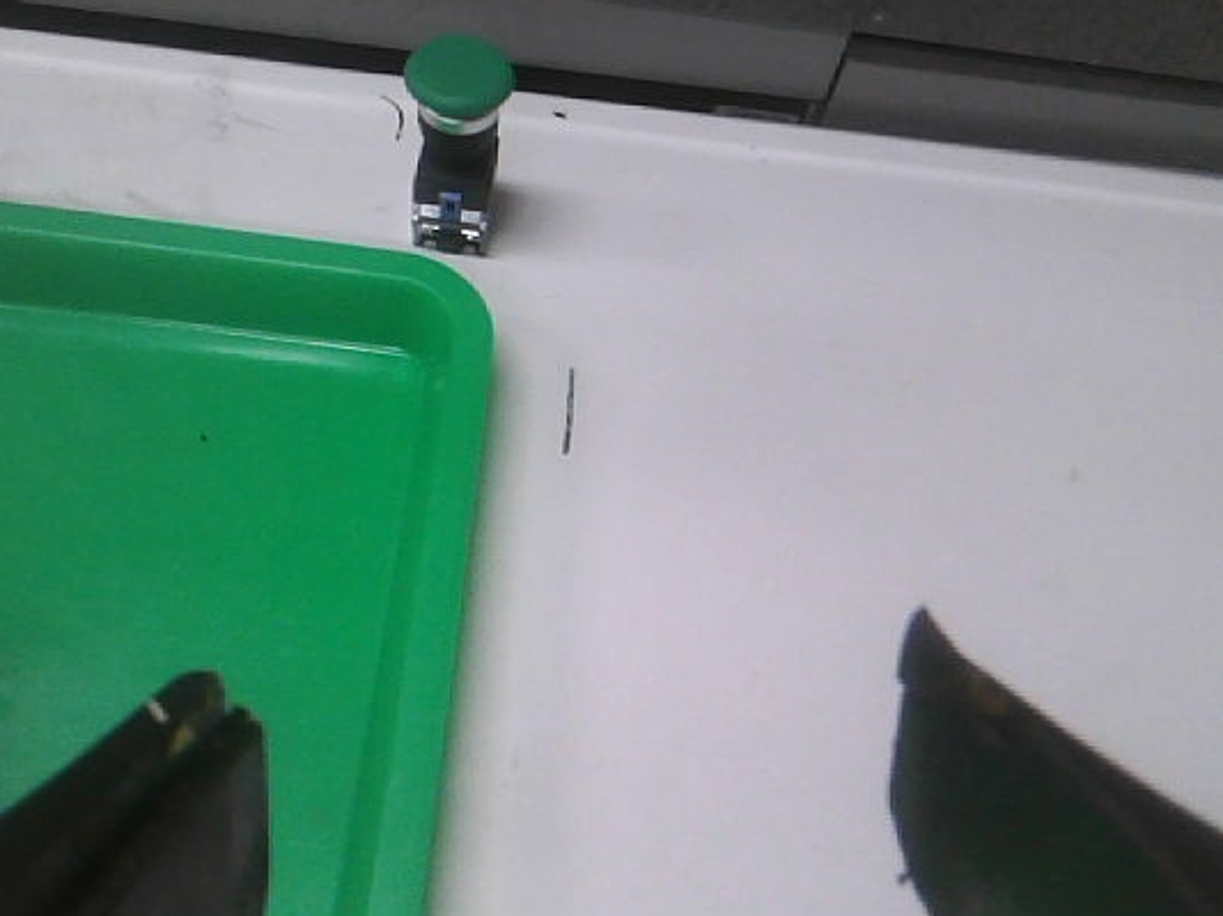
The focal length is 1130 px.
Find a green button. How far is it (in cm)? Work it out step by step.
Position in the image: (460, 79)
Edges: (404, 76), (512, 76)
Apparent size = 512 - 404 = 108 px
Actual size ~ 3.7 cm
Depth = focal length * actual size / apparent size = 1130 * 3.7 / 108 = 38.7 cm
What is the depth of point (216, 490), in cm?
37.4
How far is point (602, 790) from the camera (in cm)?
33.4
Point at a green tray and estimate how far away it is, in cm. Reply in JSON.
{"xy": [129, 451], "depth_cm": 37.9}
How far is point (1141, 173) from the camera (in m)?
0.513
